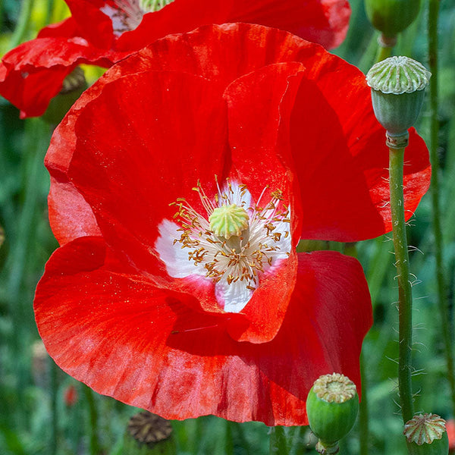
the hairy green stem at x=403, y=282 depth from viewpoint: 21 cm.
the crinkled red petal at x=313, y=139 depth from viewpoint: 24 cm.
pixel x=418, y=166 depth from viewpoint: 24 cm.
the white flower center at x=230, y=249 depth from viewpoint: 27 cm.
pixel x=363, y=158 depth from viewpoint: 24 cm.
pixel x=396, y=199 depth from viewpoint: 21 cm.
